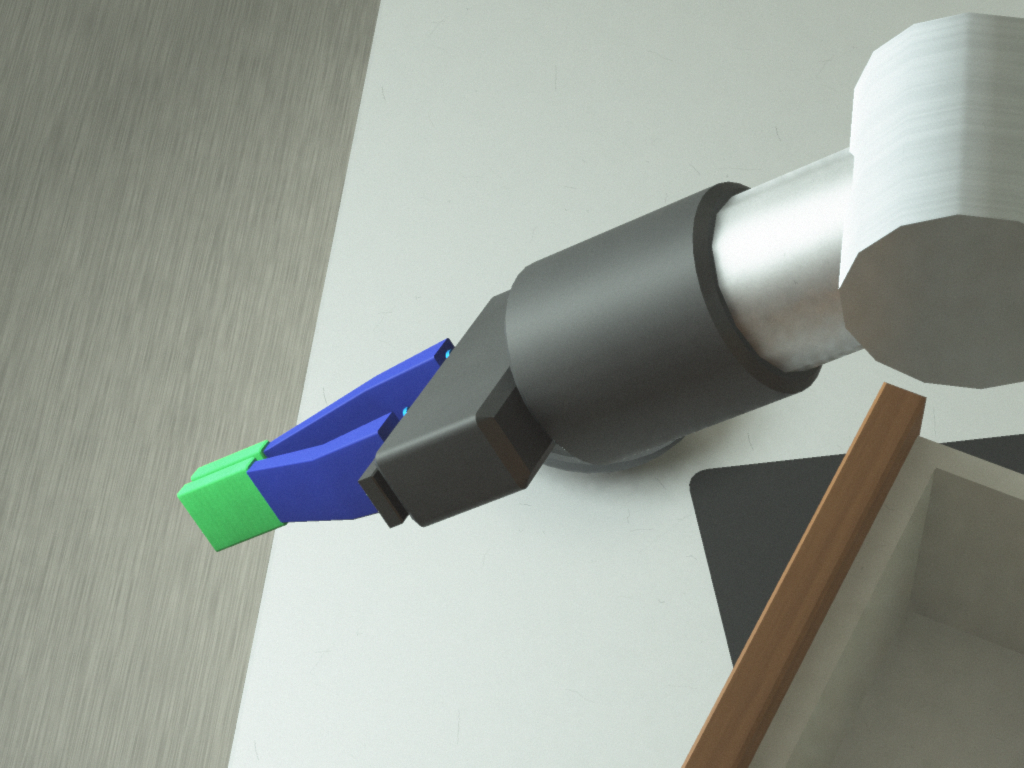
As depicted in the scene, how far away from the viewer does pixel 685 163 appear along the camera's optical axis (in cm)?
160.5

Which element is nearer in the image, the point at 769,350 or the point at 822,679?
the point at 822,679

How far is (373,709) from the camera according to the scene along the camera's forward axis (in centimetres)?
140.6

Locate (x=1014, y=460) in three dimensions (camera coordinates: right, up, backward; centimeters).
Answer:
(21.7, -3.3, -149.7)

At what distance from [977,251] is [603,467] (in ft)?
1.83

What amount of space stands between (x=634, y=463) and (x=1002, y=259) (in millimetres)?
558

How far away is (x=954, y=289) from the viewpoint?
0.92 m

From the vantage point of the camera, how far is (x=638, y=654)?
1427 mm

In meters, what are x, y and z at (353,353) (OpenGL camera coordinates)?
(-0.070, 0.013, -1.526)

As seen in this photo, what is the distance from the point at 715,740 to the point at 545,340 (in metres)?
0.20

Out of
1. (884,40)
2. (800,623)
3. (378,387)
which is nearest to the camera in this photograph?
(800,623)

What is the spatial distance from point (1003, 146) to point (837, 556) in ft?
0.42

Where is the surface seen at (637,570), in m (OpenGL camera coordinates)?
(0.053, -0.078, -1.454)

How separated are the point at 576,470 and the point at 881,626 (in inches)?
21.68

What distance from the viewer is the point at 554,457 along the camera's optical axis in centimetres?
145.6

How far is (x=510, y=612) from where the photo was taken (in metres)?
1.44

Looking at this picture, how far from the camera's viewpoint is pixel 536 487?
148.1cm

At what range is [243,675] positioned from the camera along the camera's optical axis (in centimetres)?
238.3

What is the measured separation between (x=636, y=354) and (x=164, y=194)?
171.8 cm

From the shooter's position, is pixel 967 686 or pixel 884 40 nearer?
pixel 967 686

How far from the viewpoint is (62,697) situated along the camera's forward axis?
236.7cm

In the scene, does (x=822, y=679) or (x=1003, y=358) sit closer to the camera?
(x=822, y=679)

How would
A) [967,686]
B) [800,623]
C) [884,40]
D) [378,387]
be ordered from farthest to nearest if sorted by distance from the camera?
[884,40] → [378,387] → [967,686] → [800,623]
